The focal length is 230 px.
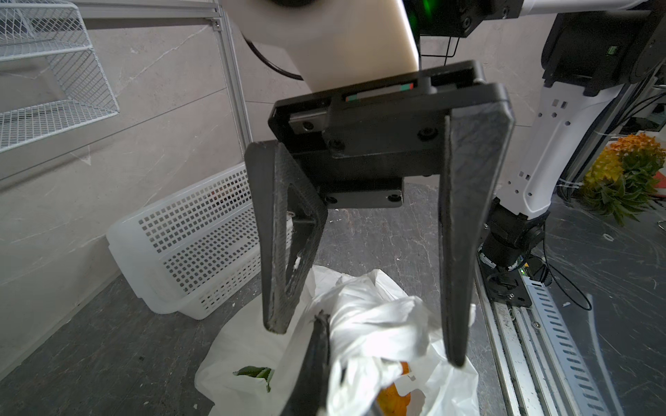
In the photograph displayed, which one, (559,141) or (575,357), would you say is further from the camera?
(575,357)

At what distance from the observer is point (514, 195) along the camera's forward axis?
1.262ft

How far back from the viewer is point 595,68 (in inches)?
10.28

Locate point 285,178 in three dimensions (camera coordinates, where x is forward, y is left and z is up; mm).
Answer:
(111, 23, 9)

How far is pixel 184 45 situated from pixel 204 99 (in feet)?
0.404

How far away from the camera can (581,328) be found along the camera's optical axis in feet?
1.312

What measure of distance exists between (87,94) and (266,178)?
0.451 meters

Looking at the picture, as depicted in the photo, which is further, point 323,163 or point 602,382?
point 602,382

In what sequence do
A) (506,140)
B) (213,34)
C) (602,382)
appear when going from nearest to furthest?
(506,140), (602,382), (213,34)

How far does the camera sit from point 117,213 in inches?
18.86

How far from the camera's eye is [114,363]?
353mm

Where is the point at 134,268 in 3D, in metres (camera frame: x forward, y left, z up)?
(0.362, 0.309, -0.102)

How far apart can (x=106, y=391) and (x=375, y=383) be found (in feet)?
1.530

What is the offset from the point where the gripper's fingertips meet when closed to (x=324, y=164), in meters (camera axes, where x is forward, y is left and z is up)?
(0.037, 0.005, 0.069)

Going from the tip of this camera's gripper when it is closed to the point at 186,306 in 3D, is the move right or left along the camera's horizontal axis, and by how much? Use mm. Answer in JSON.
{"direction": "left", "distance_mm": 211}

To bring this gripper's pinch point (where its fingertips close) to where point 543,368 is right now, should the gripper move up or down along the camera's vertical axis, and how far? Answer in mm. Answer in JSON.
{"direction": "down", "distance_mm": 191}

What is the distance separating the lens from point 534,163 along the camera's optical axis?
0.348 meters

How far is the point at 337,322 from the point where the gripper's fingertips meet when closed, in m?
0.012

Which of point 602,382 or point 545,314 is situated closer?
point 602,382

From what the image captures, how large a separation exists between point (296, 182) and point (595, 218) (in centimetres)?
87.3

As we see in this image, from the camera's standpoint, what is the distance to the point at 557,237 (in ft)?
1.849

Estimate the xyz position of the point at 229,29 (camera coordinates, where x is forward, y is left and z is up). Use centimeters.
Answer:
(66.7, 29.6, 45.4)

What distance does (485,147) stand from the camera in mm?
75

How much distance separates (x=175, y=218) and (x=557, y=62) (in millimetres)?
690

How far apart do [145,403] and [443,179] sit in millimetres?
463

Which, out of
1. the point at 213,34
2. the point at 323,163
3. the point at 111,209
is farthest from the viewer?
the point at 213,34

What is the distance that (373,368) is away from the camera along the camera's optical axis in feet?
0.241
